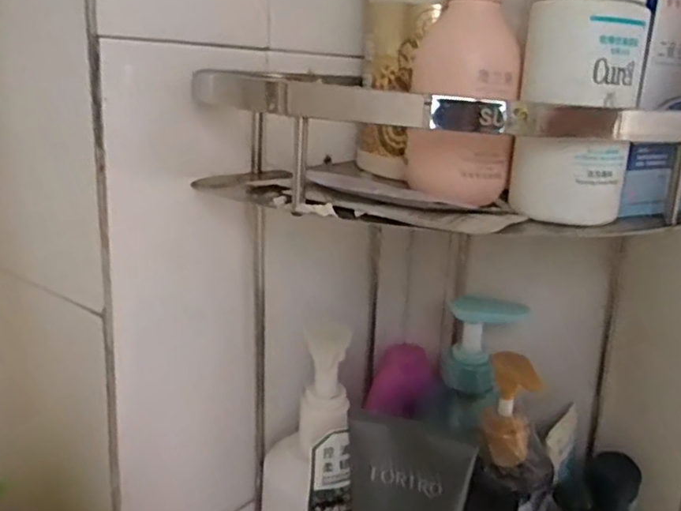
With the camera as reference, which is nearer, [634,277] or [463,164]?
[463,164]

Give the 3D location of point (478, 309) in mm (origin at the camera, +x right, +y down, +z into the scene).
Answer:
(97, 37, 434)

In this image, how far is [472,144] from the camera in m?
0.31

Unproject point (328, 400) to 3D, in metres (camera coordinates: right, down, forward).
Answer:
(-0.005, 0.088, 0.394)

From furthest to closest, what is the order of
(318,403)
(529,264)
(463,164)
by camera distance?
(529,264)
(318,403)
(463,164)

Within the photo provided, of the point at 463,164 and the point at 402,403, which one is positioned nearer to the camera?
the point at 463,164

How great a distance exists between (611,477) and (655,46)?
0.901ft

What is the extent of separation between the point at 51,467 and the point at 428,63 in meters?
0.32

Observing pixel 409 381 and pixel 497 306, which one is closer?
pixel 497 306

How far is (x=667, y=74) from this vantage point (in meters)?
0.31

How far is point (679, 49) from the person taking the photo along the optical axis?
1.007 ft

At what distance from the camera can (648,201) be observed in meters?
0.33

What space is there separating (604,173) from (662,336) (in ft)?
0.56

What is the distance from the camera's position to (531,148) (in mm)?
300

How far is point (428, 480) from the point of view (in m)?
0.36

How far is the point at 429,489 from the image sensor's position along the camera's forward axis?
35.5 centimetres

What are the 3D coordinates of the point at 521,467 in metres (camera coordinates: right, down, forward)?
(0.106, 0.122, 0.364)

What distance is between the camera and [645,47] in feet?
0.96

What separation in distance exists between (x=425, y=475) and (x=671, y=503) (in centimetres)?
19.6

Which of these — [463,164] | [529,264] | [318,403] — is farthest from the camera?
[529,264]

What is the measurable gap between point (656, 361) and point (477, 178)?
0.673 ft

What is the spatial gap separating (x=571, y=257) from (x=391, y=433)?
183 millimetres

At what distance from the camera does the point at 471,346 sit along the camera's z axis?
439 mm
